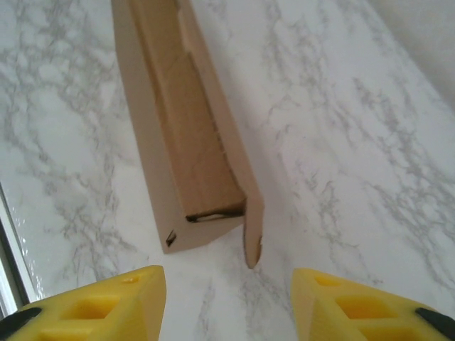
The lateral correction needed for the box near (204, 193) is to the left.
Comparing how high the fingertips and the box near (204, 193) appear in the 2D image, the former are lower.
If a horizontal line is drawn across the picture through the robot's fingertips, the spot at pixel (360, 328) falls below it.
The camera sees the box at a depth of 0.170 meters.
